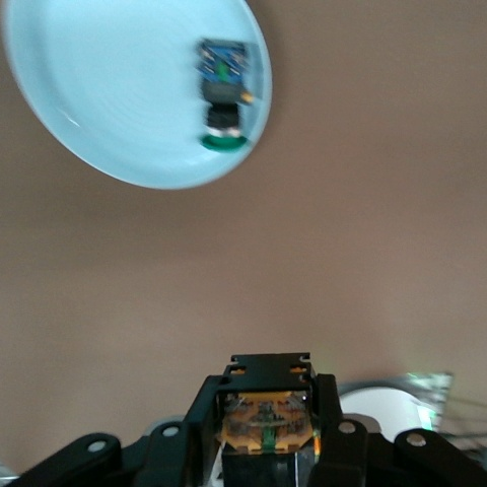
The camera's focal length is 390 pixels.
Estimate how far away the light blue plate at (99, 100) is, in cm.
29.6
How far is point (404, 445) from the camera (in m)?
0.11
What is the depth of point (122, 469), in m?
0.11
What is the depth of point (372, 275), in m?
0.45
